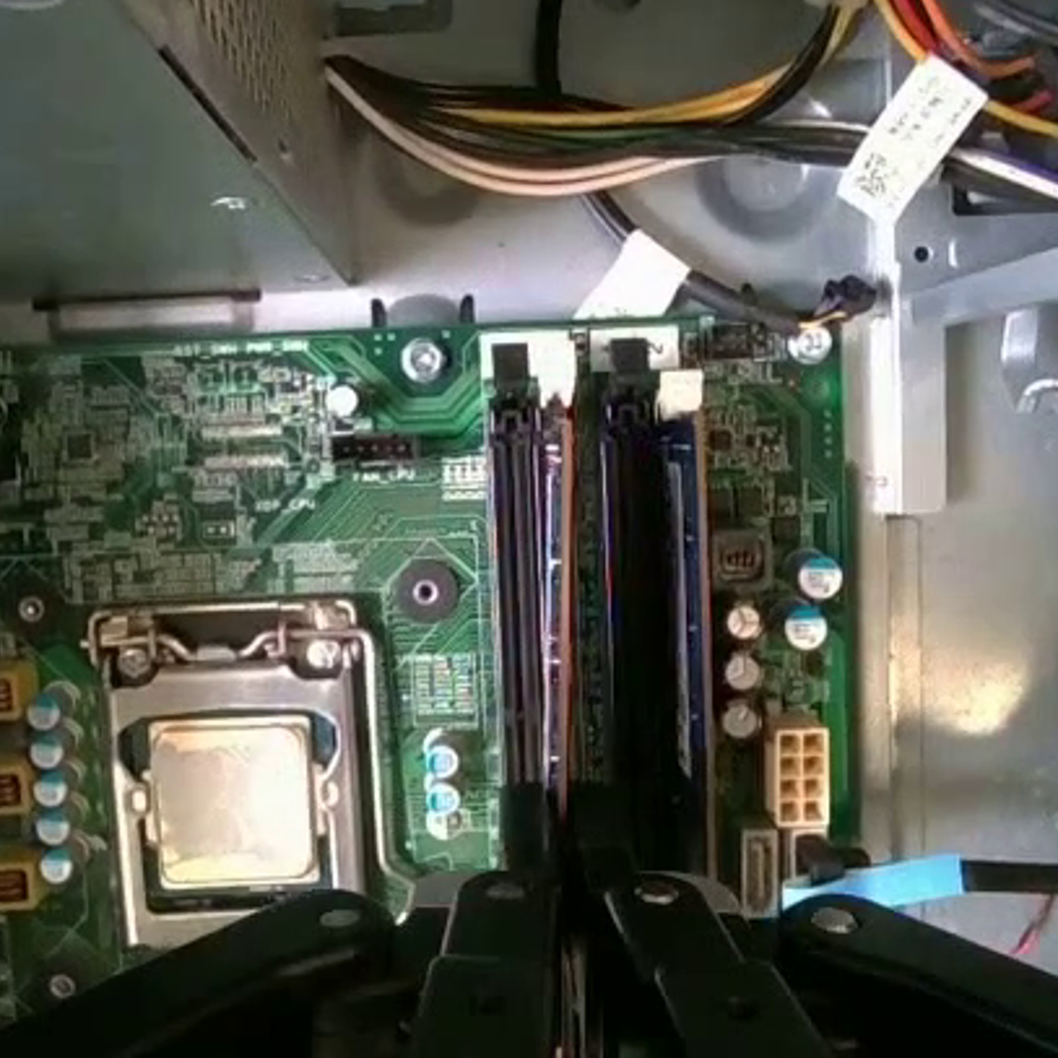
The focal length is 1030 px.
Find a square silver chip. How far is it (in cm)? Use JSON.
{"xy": [232, 781], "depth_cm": 19.2}
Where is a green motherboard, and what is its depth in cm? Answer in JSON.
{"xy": [58, 653], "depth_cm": 19.4}
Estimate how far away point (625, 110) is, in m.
0.190
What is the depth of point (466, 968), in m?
0.095
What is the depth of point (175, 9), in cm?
7.8
